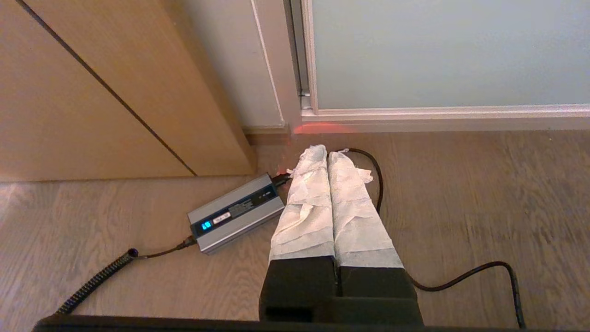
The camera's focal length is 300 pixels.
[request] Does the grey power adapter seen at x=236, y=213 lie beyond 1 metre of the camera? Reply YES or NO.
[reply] NO
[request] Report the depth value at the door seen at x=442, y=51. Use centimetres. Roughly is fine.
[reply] ~59 centimetres
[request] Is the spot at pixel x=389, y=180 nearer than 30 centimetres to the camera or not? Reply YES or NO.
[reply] NO
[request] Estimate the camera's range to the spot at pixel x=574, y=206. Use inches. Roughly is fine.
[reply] ~28 inches
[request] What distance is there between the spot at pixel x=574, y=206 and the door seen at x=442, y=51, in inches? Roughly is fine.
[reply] ~20 inches
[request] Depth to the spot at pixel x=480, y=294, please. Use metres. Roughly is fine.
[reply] ~0.64 metres
